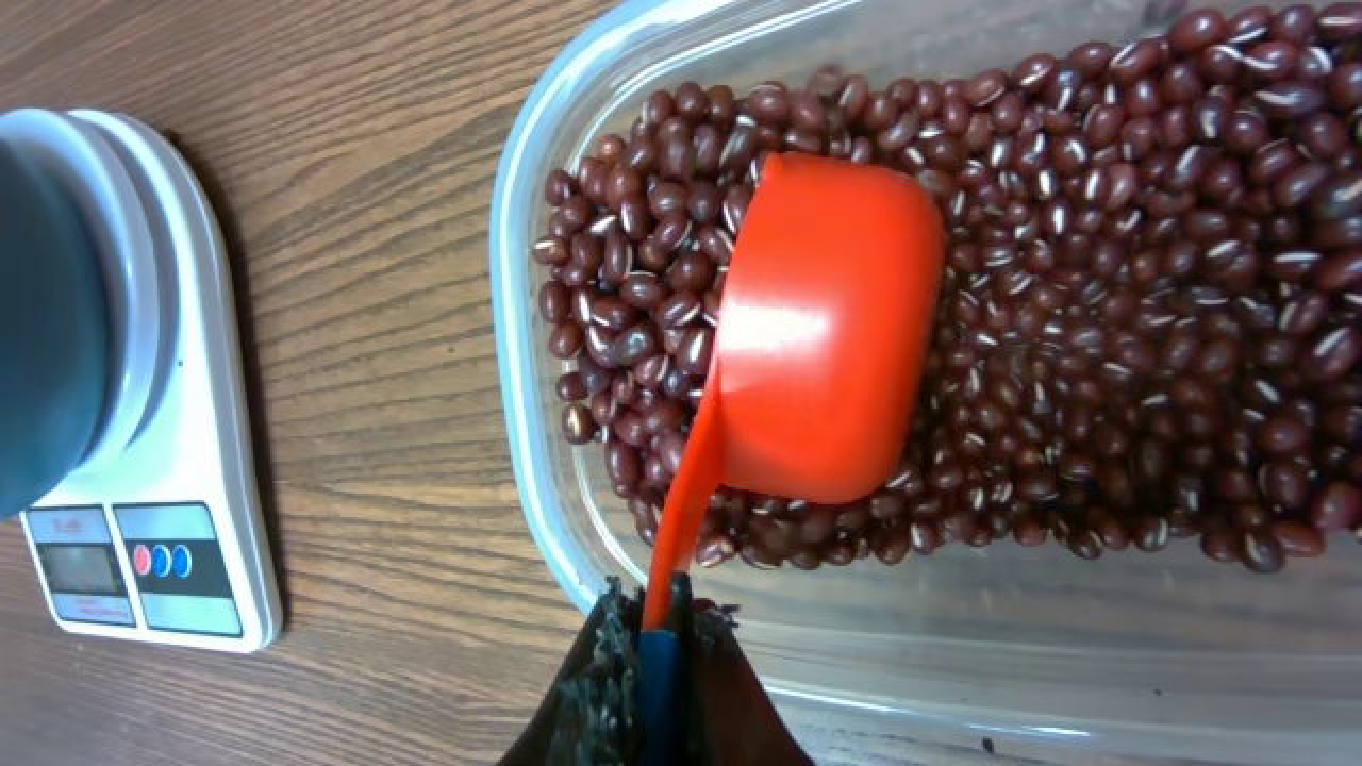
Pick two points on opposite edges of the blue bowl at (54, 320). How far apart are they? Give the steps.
Actual size ≈ 10.4 cm
Edges: (54, 181), (54, 486)
Apparent size = 486 - 181 = 305 px
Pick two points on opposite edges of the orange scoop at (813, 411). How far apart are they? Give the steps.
Actual size ≈ 3.4 cm
Edges: (707, 383), (902, 436)
Apparent size = √((902 - 707)² + (436 - 383)²) = 202 px
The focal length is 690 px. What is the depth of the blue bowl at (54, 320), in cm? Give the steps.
Depth = focal length · actual size / apparent size = 690 · 10.4 / 305 = 23.5 cm
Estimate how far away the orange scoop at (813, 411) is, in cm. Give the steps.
Depth = focal length · actual size / apparent size = 690 · 3.4 / 202 = 11.6 cm
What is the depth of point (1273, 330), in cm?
11.3
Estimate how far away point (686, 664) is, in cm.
7.6
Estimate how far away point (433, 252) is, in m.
0.228
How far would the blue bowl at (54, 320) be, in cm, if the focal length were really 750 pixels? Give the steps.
Depth = focal length · actual size / apparent size = 750 · 10.4 / 305 = 25.6 cm
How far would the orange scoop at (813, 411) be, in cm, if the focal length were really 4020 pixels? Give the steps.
Depth = focal length · actual size / apparent size = 4020 · 3.4 / 202 = 67.7 cm
